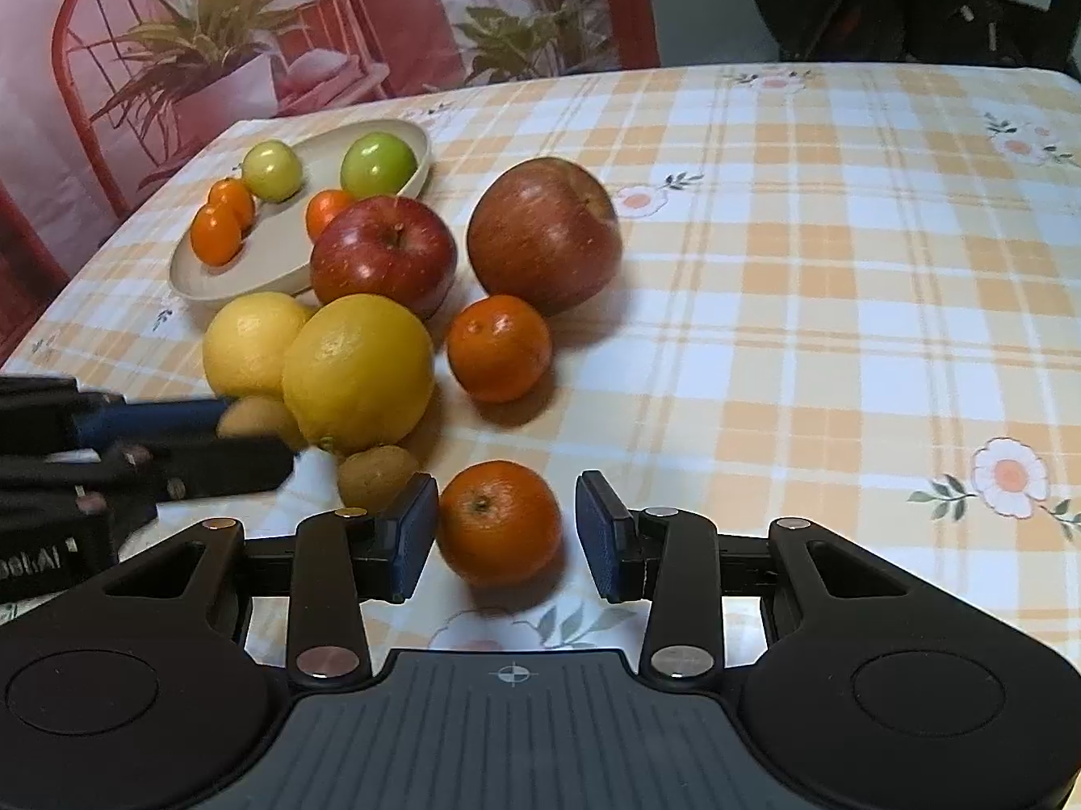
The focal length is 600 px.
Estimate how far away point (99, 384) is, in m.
0.343
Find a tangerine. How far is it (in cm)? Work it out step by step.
Location: (499, 520)
Edges: (493, 461), (504, 587)
Size in the image = √((504 - 493)² + (587 - 461)²) = 126 px
Real size ≈ 3.7 cm
Depth = focal length × real size / size in the image = 600 × 3.7 / 126 = 17.6 cm
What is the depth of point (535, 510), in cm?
16.5
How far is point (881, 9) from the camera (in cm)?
88.4
